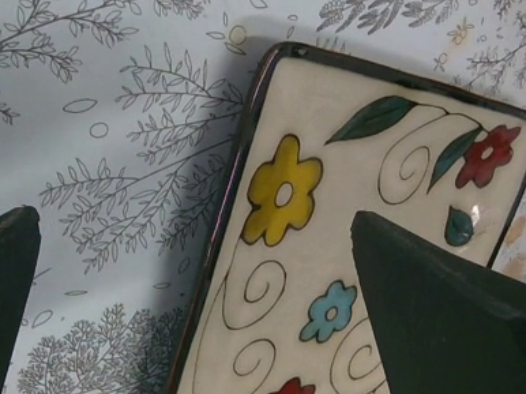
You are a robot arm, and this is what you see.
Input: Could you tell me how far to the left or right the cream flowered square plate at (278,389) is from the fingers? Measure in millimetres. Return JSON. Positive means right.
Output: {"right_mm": 41}
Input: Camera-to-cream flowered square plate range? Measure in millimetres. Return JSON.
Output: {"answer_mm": 267}
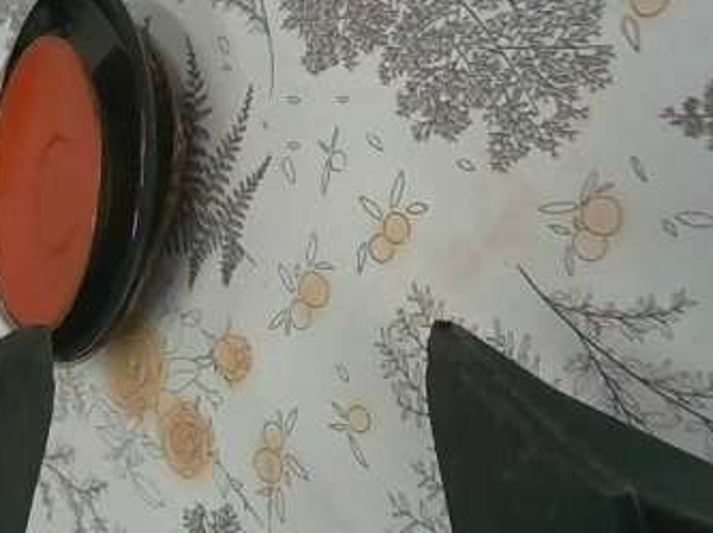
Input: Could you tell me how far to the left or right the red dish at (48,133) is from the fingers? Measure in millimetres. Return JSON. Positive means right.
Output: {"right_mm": -82}
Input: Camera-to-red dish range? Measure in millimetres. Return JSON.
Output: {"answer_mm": 351}
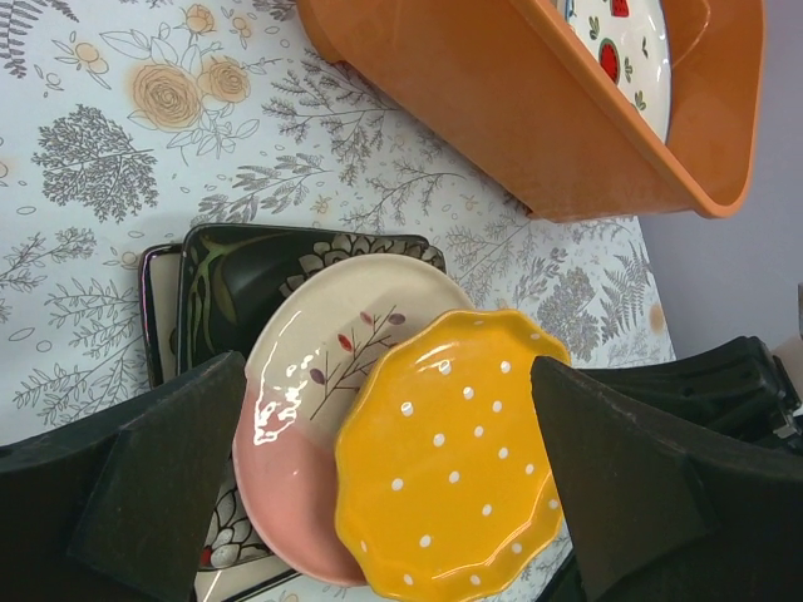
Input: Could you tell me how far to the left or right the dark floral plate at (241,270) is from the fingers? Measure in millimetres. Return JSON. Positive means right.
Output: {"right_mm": -87}
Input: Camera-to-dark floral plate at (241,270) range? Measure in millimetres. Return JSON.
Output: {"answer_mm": 287}
